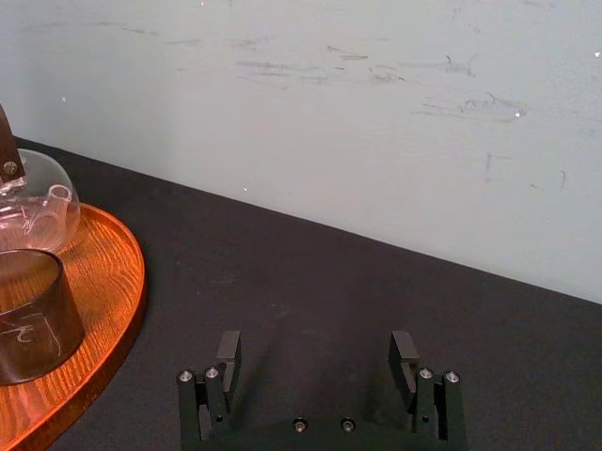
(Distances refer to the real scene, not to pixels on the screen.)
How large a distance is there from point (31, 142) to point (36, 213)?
372 millimetres

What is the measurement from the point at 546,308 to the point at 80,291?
0.403 meters

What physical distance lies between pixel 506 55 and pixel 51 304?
1.243 ft

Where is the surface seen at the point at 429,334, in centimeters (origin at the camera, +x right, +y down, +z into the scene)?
(10.0, 8.3, 29.4)

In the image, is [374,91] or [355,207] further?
[355,207]

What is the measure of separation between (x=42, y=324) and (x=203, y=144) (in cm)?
28.3

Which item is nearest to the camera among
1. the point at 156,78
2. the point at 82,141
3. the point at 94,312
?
the point at 94,312

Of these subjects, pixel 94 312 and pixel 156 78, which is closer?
pixel 94 312

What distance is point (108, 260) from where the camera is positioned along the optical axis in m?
0.335

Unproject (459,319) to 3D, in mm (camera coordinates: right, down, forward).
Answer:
(132, 75, 311)

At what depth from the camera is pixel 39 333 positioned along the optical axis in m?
0.222

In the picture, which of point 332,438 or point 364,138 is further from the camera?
point 364,138

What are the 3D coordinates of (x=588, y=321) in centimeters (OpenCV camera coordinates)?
(24.9, 7.9, 32.1)

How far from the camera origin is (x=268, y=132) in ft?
1.344

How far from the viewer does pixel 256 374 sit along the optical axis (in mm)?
252

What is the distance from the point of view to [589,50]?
0.920ft

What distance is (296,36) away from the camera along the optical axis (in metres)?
0.353

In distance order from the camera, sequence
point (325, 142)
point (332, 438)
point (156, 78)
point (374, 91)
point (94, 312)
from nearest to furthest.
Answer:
point (332, 438) < point (94, 312) < point (374, 91) < point (325, 142) < point (156, 78)

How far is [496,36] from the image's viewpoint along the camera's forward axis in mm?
297

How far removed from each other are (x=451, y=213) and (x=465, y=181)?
0.117 feet

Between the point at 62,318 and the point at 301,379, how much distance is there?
0.160 m

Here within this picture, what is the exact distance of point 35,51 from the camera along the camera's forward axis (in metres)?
0.494

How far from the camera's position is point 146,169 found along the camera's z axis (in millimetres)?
508
